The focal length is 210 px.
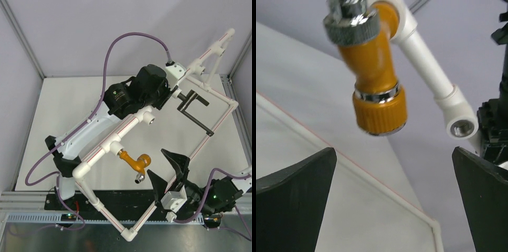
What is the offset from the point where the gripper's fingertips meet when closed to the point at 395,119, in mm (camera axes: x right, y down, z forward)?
(2, -23, -1)

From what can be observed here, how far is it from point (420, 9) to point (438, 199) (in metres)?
0.83

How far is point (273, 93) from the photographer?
1.836 ft

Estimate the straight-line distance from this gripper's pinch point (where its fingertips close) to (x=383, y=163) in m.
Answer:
0.65

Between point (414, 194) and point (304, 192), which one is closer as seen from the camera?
point (304, 192)

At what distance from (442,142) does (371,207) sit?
0.40 m

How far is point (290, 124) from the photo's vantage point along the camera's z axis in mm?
534

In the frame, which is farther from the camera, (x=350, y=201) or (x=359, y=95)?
(x=350, y=201)

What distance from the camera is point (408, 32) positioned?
0.21m

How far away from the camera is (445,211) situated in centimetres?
80.8

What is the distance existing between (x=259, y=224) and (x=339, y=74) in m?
0.91

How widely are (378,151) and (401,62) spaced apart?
1.401 feet

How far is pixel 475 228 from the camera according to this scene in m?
0.10

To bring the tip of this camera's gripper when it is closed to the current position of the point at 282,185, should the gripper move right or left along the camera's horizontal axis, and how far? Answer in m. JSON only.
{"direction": "left", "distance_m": 0.047}

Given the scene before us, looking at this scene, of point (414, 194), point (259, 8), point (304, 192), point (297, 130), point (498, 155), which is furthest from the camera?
point (414, 194)

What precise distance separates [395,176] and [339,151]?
0.29 meters

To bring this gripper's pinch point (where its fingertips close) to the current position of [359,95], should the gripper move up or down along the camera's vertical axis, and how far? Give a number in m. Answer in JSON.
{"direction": "up", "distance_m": 0.039}

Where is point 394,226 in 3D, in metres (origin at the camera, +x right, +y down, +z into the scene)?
(0.039, 0.312, 0.631)

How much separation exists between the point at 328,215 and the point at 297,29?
0.68 metres

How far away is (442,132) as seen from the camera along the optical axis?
2.722ft

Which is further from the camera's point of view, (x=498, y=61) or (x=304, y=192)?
(x=498, y=61)

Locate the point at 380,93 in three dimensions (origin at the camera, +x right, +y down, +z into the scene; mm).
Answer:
(-1, -22, 140)

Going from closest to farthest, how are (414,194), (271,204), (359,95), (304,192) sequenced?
(271,204)
(304,192)
(359,95)
(414,194)

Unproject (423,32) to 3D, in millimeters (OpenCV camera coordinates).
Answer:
(181, -411, 890)

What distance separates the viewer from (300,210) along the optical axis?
97 mm

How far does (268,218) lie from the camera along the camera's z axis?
73mm

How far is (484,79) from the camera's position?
29.69 inches
